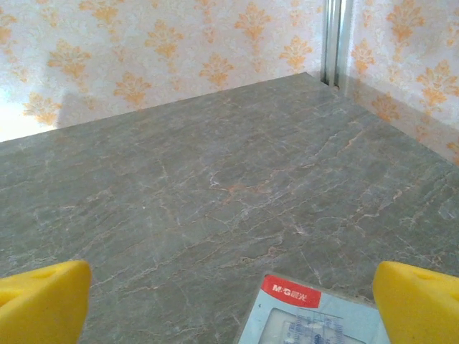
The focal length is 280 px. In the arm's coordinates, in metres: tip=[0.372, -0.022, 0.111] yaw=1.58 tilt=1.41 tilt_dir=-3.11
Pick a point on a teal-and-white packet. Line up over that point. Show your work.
Teal-and-white packet: at (316, 319)
Spot straight below the gripper: below the image
Error right in the image: about 0.035 m
Error up in the image: about 0.029 m
Image right, in the arm's axes = (cos(yaw), sin(yaw)) = (cos(1.58), sin(1.58)) = (-0.009, 1.000)
Image up, in the arm's axes = (-sin(yaw), cos(yaw)) = (-1.000, -0.009)
Move = error right * image right + error up * image up = 0.035 * (-0.009, 1.000) + 0.029 * (-1.000, -0.009) = (-0.029, 0.035) m
Target = tip + move = (0.372, -0.022) + (-0.029, 0.035) = (0.343, 0.013) m
Distance to move = sqrt((-0.029)^2 + 0.035^2) = 0.045 m
Lined up before moving (within 0.02 m)? 0.045 >= 0.02, so no
